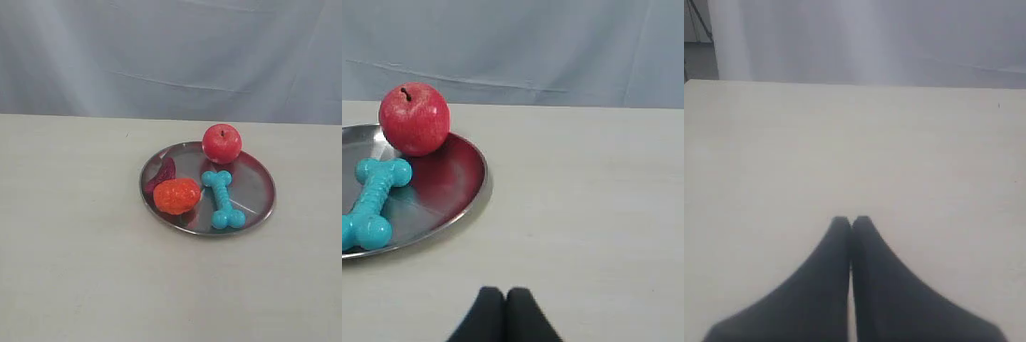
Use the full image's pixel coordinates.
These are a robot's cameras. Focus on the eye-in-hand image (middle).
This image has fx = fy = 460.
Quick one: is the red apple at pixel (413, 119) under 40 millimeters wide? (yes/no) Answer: No.
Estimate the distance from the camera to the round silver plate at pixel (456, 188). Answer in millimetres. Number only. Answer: 495
